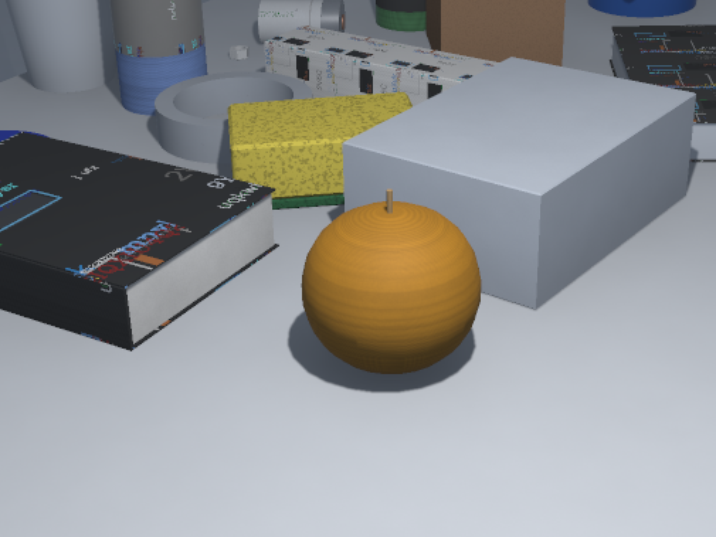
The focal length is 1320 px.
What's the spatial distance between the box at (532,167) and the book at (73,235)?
Best guess: 8.8 inches.

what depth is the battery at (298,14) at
Maybe 38.5 inches.

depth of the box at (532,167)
That's 24.7 inches.

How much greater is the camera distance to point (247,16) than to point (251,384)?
That's about 19.4 inches.

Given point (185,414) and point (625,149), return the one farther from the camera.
point (625,149)

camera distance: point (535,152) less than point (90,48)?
Yes.

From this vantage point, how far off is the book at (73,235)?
About 25.0 inches.

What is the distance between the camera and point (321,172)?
The camera is 28.6 inches from point (321,172).

